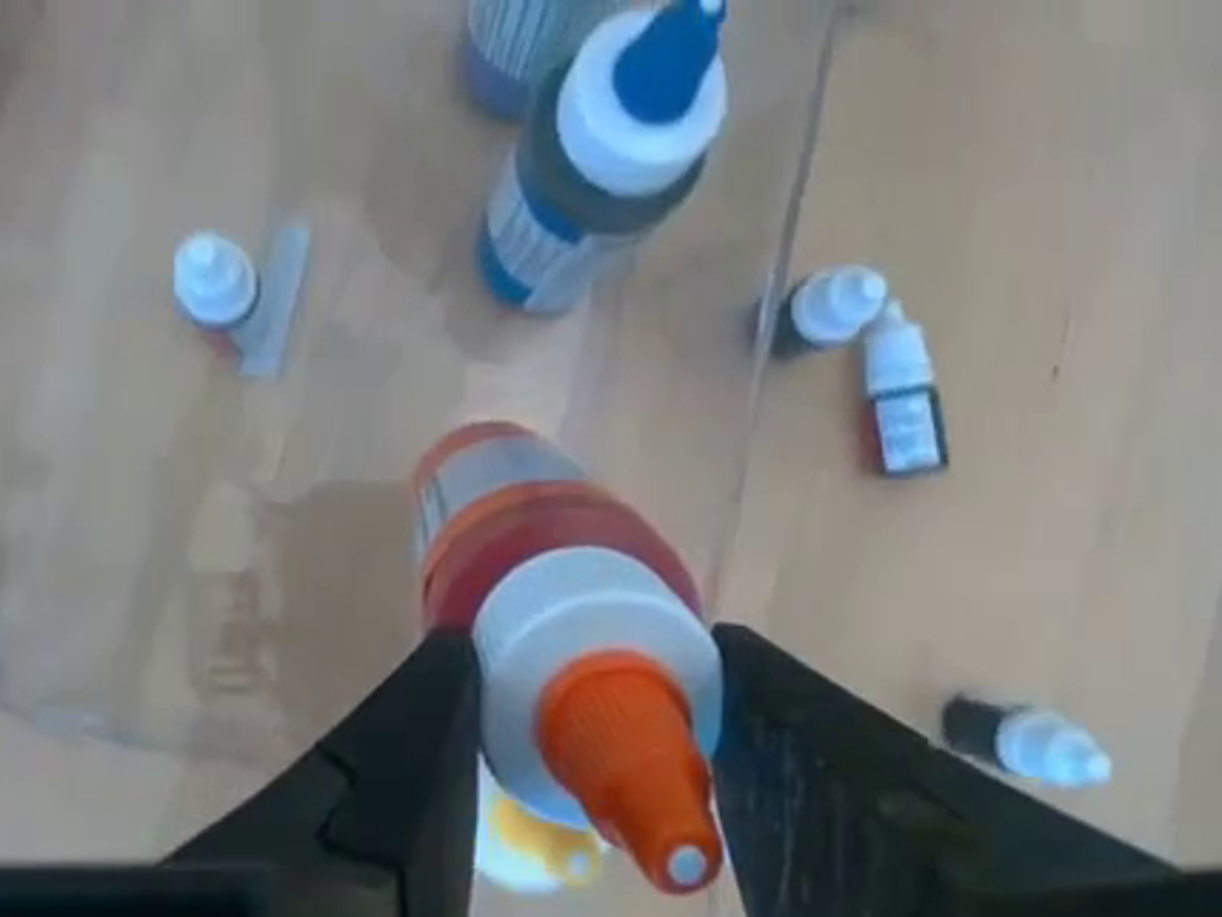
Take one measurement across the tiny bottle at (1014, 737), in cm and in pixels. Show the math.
True span ≈ 4.5 cm
Opposite edges: (944, 716), (1111, 766)
Span in pixels = √((1111 - 944)² + (766 - 716)²) = 174 px
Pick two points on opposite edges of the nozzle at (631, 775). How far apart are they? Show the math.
True span ≈ 1.2 cm
Opposite edges: (574, 795), (698, 753)
Span in pixels = √((698 - 574)² + (795 - 753)²) = 131 px
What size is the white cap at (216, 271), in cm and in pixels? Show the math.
True span ≈ 2.0 cm
Opposite edges: (216, 235), (216, 327)
Span in pixels = 327 - 235 = 92 px
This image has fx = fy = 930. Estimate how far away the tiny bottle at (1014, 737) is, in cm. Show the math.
Depth = focal length · true span / span in pixels = 930 · 4.5 / 174 = 24.1 cm
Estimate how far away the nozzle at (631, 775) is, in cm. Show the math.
Depth = focal length · true span / span in pixels = 930 · 1.2 / 131 = 8.5 cm
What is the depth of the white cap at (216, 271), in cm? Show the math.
Depth = focal length · true span / span in pixels = 930 · 2.0 / 92 = 20.2 cm
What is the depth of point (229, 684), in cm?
24.0
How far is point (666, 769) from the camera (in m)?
0.080
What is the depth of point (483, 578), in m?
0.110
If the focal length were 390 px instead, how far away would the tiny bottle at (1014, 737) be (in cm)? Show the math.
Depth = focal length · true span / span in pixels = 390 · 4.5 / 174 = 10.1 cm
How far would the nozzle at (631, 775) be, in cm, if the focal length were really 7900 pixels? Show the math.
Depth = focal length · true span / span in pixels = 7900 · 1.2 / 131 = 72.4 cm
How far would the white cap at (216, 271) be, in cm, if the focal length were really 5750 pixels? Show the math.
Depth = focal length · true span / span in pixels = 5750 · 2.0 / 92 = 125.0 cm
